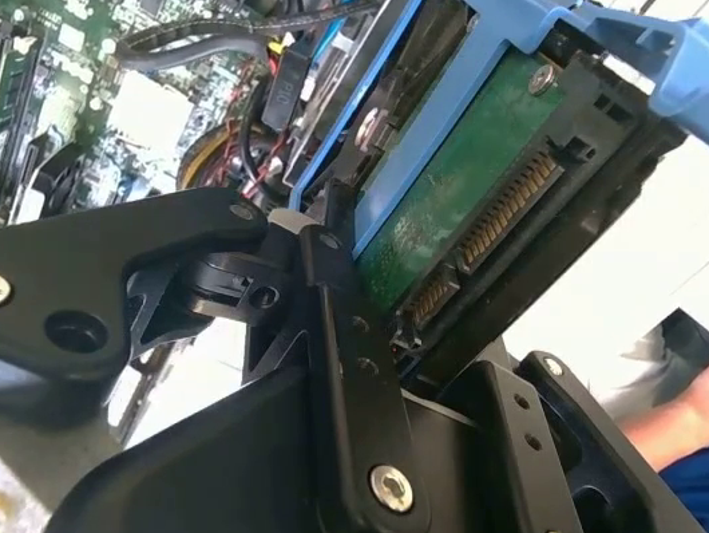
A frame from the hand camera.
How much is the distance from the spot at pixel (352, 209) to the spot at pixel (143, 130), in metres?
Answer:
Just about 0.264 m.
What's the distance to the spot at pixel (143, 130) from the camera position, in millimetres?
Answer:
Roughly 354 mm from the viewpoint.
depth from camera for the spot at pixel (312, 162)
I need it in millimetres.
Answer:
Around 200 mm.
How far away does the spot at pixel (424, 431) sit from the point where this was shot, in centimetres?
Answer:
That's 8.9 cm.
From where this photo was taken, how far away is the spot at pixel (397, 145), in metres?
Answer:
That's 0.137 m.
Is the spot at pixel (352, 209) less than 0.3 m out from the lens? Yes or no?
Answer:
yes
